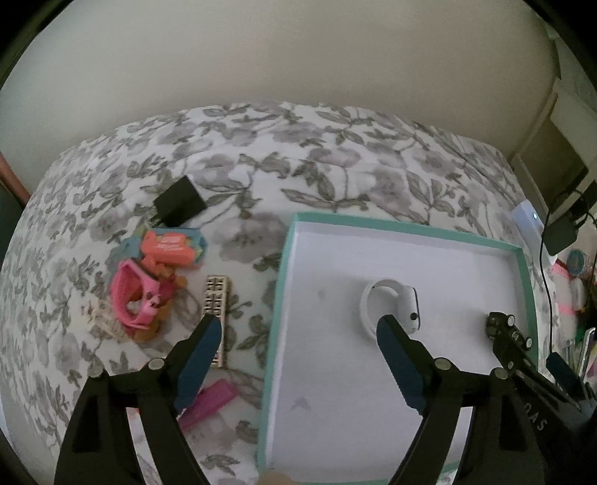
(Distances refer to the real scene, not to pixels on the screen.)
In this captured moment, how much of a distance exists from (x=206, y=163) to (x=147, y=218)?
0.110 meters

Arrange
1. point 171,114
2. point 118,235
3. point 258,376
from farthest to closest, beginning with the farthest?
point 171,114, point 118,235, point 258,376

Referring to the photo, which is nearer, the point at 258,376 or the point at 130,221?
the point at 258,376

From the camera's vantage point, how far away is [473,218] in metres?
0.241

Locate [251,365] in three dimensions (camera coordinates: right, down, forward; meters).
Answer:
(-0.039, 0.091, 0.176)

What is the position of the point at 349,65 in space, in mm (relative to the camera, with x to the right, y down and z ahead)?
(93, -346, 302)

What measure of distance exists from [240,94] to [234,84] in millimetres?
25

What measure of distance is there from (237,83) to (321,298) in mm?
427

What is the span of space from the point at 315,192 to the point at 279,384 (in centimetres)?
19.8

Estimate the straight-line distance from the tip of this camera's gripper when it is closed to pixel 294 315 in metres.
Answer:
0.063

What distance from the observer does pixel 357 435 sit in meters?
0.144

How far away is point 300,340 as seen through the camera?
0.182 m

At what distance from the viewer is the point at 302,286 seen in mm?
203

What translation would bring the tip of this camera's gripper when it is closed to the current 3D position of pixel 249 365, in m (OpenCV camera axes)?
(-0.040, 0.057, 0.045)

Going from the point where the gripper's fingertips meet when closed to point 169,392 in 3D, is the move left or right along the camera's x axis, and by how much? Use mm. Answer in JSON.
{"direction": "left", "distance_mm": 43}

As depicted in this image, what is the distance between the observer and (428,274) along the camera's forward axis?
206 millimetres

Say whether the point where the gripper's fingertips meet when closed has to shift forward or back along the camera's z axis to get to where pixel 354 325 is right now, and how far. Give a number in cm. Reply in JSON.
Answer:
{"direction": "forward", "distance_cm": 5.6}

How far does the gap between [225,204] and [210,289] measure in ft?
0.337

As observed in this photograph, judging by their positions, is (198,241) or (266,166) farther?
(266,166)

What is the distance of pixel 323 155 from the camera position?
28.0 centimetres

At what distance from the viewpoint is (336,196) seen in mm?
250

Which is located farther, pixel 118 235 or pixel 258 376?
pixel 118 235

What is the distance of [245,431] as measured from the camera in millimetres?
149

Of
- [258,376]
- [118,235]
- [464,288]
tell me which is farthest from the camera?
[118,235]

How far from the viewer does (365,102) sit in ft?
1.190

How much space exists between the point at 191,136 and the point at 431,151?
1.287ft

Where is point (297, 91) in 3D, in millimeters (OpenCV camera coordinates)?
(-1, -318, 360)
